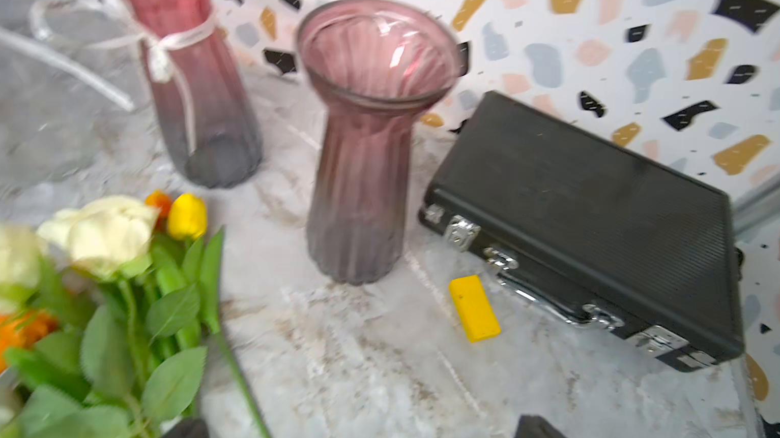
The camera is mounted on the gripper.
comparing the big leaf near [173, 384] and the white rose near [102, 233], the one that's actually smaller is the big leaf.
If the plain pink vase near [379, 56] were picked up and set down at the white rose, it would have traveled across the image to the left.
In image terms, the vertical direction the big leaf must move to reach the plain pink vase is up.
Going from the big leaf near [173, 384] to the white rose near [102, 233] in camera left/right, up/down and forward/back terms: 6.5 centimetres left, 10.4 centimetres up and 1.6 centimetres forward.
